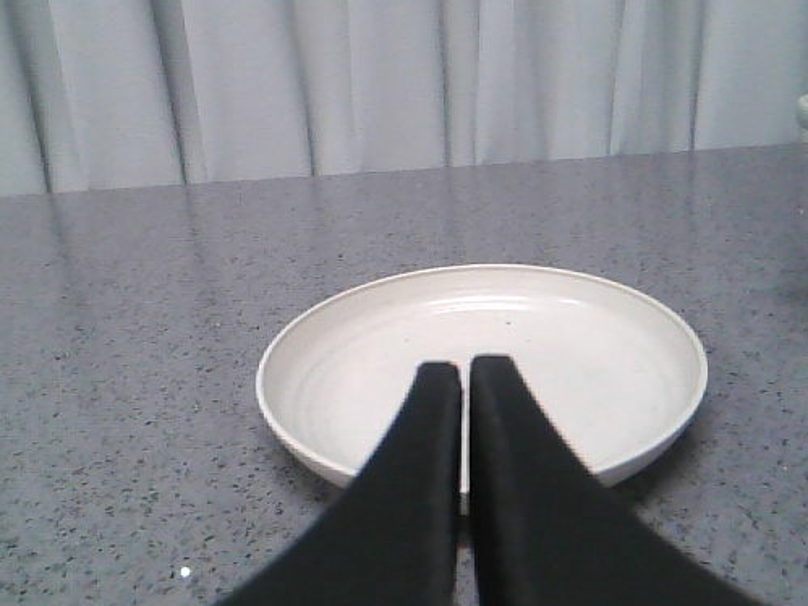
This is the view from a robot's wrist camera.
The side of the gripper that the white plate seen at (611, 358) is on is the right.
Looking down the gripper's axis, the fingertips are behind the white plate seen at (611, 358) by 23.0 centimeters.
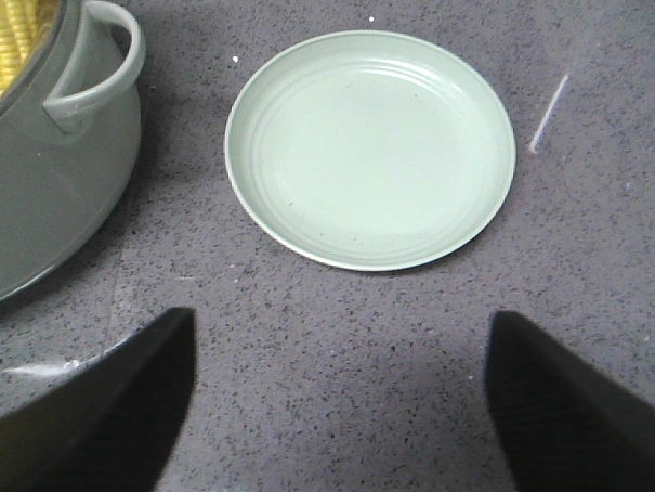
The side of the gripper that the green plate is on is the right.
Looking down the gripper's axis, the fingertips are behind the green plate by 28.2 centimeters.
